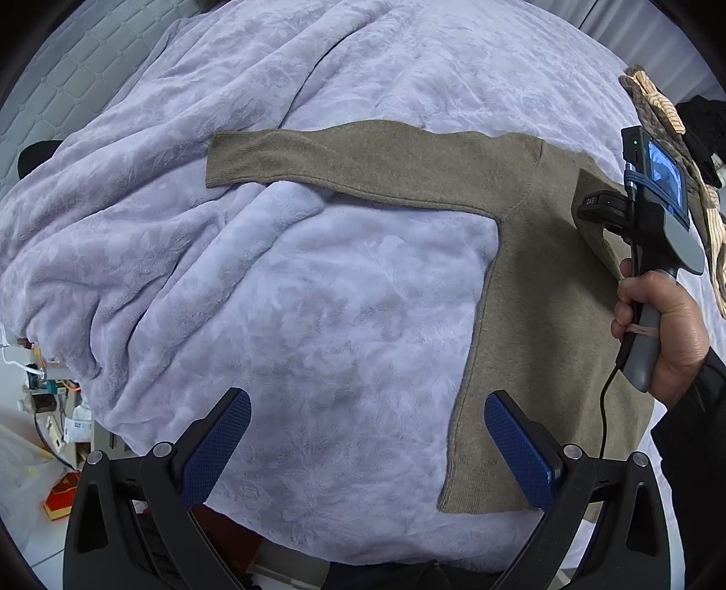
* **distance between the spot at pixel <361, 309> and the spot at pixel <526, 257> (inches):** 8.5
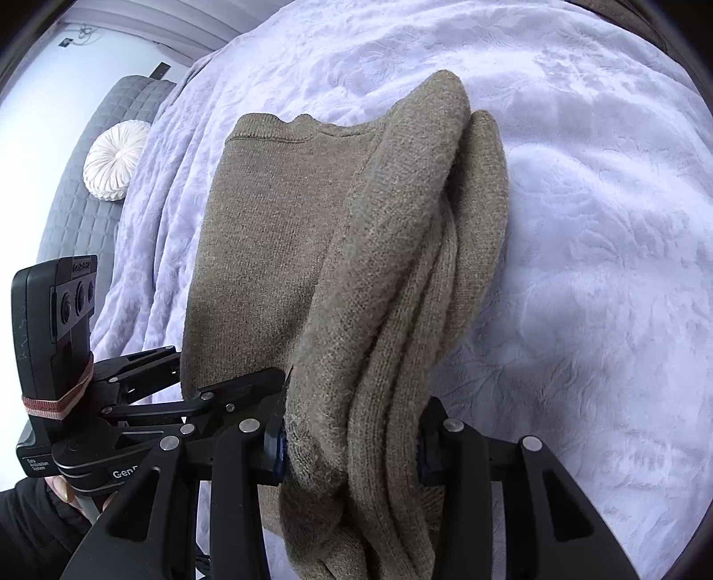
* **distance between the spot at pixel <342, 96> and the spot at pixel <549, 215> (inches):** 10.5
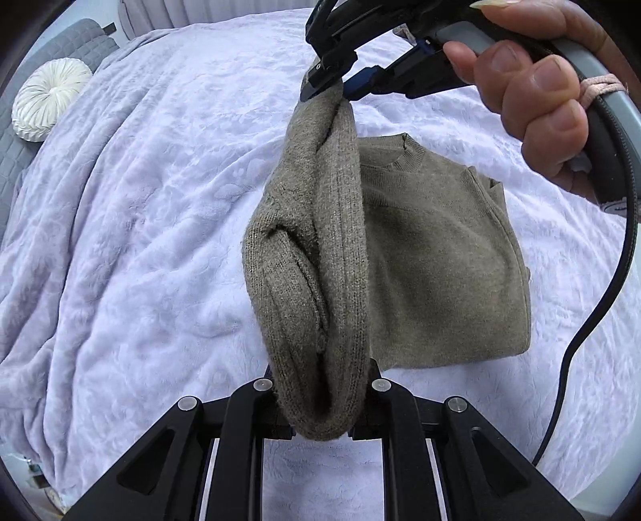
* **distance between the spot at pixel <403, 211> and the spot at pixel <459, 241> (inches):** 3.1
